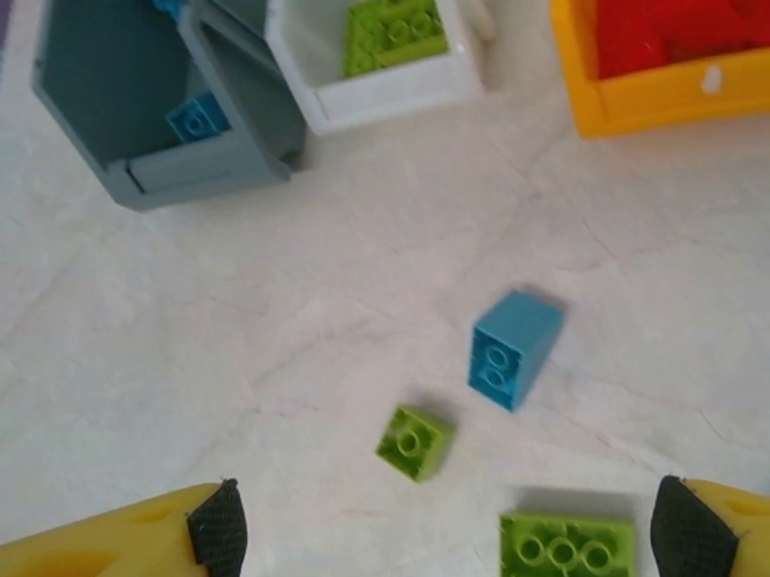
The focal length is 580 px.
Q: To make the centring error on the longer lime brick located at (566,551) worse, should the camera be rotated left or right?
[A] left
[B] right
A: [A]
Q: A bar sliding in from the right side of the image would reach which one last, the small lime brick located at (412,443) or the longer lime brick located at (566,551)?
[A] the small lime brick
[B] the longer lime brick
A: [A]
